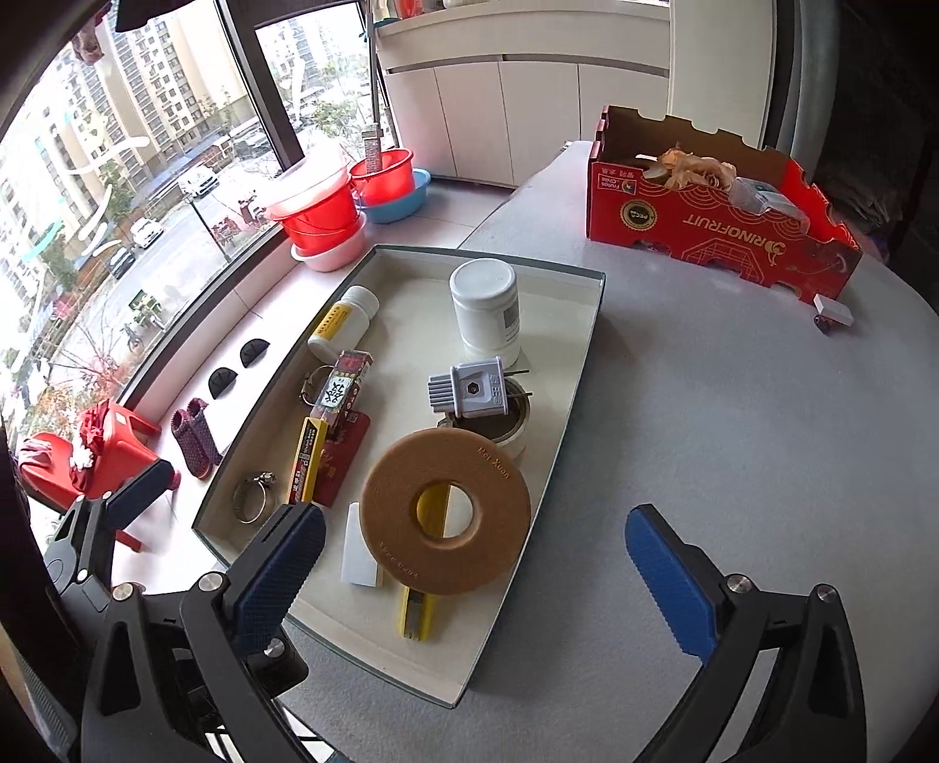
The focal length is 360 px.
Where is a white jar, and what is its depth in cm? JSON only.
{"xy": [484, 287], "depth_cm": 19.4}
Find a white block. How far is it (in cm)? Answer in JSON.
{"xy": [360, 568], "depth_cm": 18.4}
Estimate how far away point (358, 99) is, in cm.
115.3
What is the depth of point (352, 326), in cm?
26.2
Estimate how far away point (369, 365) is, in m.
0.25
